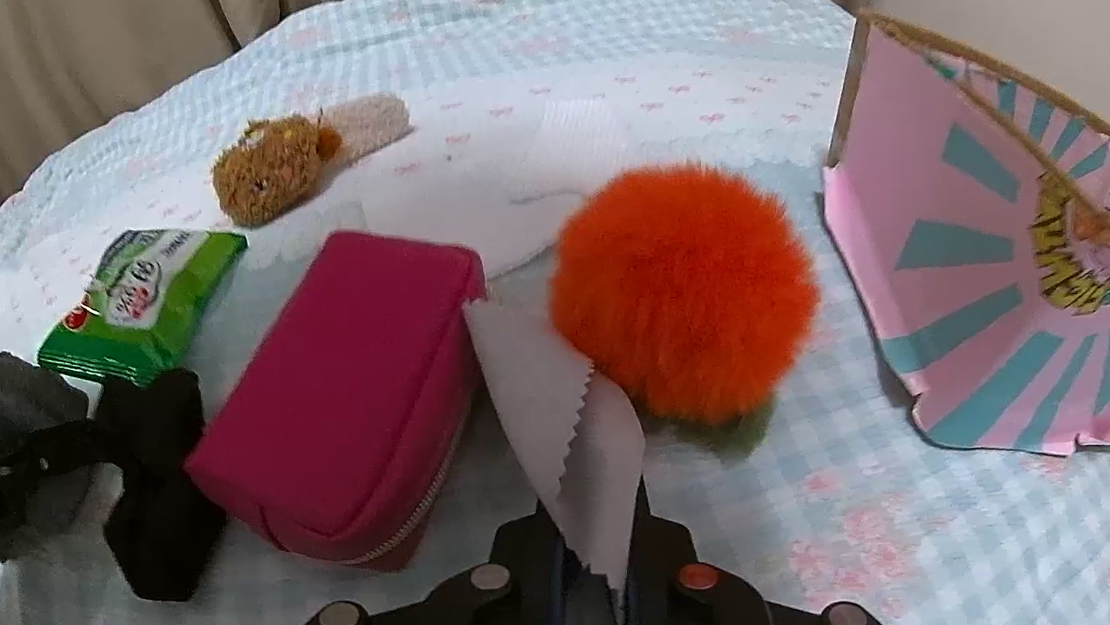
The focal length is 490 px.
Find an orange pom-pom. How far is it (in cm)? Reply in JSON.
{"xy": [686, 286], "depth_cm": 11.3}
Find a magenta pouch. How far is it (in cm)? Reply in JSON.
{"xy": [332, 444], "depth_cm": 10.3}
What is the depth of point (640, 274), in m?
0.115
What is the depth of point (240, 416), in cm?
10.6
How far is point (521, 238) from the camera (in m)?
0.195
